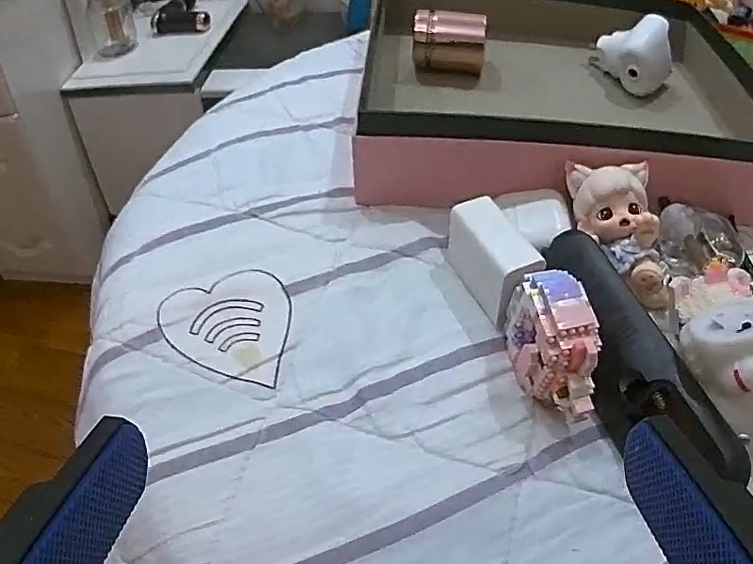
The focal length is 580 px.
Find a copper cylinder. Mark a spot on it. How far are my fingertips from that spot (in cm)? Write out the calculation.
Where the fingertips would meet: at (378, 405), depth ≈ 13.1 cm
Copper cylinder: at (449, 37), depth ≈ 39.4 cm
Forward = object depth - fingertip depth = 39.4 - 13.1 = 26.3 cm
Right of the fingertips ≈ 5.0 cm
Down from the fingertips ≈ -19.0 cm
Total distance = sqrt(forward^2 + right^2 + down^2) = sqrt(26.3^2 + 5.0^2 + (-19.0)^2) = 32.8 cm
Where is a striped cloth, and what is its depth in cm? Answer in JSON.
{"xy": [365, 538], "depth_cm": 19.7}
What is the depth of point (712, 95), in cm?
40.4
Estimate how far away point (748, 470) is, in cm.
18.2
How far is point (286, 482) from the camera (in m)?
0.213
